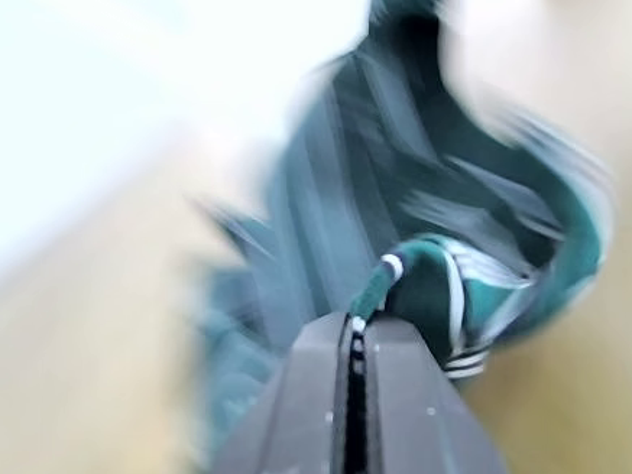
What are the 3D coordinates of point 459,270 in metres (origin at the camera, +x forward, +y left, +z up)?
(0.100, -0.034, -0.008)

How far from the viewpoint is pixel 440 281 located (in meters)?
0.099

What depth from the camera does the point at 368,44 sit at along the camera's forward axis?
0.201m

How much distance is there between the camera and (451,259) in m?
0.100

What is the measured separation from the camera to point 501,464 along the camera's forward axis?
56mm

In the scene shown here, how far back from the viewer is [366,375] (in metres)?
0.069

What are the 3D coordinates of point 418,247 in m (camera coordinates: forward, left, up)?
(0.102, -0.024, -0.003)

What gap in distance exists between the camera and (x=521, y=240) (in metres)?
0.135

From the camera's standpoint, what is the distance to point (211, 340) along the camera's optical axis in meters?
0.215

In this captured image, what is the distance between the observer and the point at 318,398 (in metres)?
0.065

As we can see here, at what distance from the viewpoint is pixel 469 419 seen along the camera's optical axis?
0.061 metres

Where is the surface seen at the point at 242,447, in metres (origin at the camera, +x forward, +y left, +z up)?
(0.061, 0.010, -0.030)
